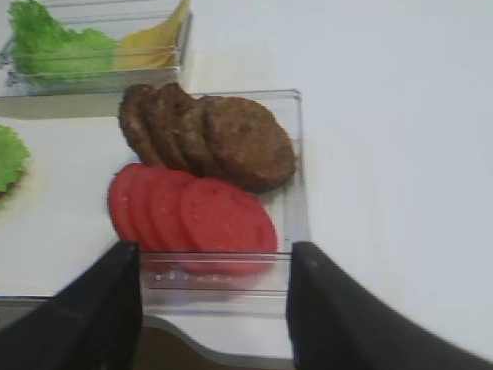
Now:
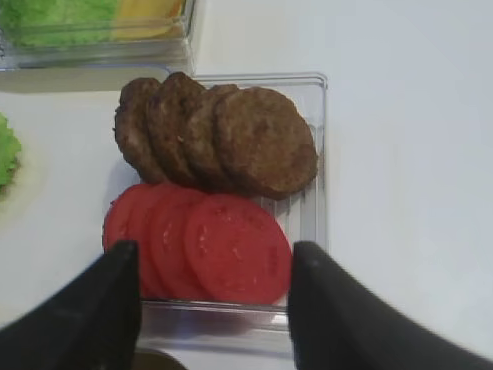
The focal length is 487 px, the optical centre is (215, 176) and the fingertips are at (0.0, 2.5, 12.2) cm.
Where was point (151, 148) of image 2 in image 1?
[150, 136]
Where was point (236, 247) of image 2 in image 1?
[226, 222]
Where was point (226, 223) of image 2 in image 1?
[216, 202]
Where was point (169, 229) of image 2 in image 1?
[166, 200]
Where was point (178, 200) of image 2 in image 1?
[173, 179]
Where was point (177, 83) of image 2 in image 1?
[173, 90]
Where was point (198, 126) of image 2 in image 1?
[191, 120]
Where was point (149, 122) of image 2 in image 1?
[148, 115]
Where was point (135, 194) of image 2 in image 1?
[135, 171]
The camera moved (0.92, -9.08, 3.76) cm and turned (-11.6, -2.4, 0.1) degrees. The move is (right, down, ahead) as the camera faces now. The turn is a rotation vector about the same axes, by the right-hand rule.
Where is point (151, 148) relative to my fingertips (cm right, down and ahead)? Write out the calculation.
Same point in image 1: (150, 136)
Lens distortion: small
With the camera's turn undone = (150, 136) rotated by (11.6, 2.4, -0.1) degrees = (168, 34)
Shift in y = 34 − 148 = -114 px
Pixels from centre = 34 − 176 = -142 px
Depth = (focal length × move down − pixels from centre × move ahead) ÷ shift = (487 × (-9.08) − (-142) × 3.76) ÷ (-114) = (-4421.96 − (-533.92)) ÷ (-114) = -3888.04 ÷ (-114) = 34.1 cm
Right of the camera = (x − centre x) × depth ÷ focal length = (151 − 215) × 34.1 ÷ 487 = -4.5 cm
Down from the camera = (y − centre y) × depth ÷ focal length = (148 − 176) × 34.1 ÷ 487 = -2.0 cm
From the fingertips = (right, down, depth) − fingertips = (-4.5, -2.0, 34.1) − (0.0, 2.5, 12.2) = (-4.5, -4.5, 21.9) cm
Would the fingertips close on that exact spot? no
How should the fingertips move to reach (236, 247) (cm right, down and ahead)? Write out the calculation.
Same point in image 1: (226, 222)
Lens distortion: small
With the camera's turn undone = (226, 222) rotated by (11.6, 2.4, -0.1) degrees = (247, 123)
Shift in y = 123 − 247 = -124 px
Pixels from centre = 123 − 176 = -53 px
Depth = (focal length × move down − pixels from centre × move ahead) ÷ shift = (487 × (-9.08) − (-53) × 3.76) ÷ (-124) = (-4421.96 − (-199.28)) ÷ (-124) = -4222.68 ÷ (-124) = 34.1 cm
Right of the camera = (x − centre x) × depth ÷ focal length = (236 − 215) × 34.1 ÷ 487 = 1.5 cm
Down from the camera = (y − centre y) × depth ÷ focal length = (247 − 176) × 34.1 ÷ 487 = 5.0 cm
From the fingertips = (right, down, depth) − fingertips = (1.5, 5.0, 34.1) − (0.0, 2.5, 12.2) = (1.5, 2.5, 21.9) cm
Would the fingertips close on that exact spot? no
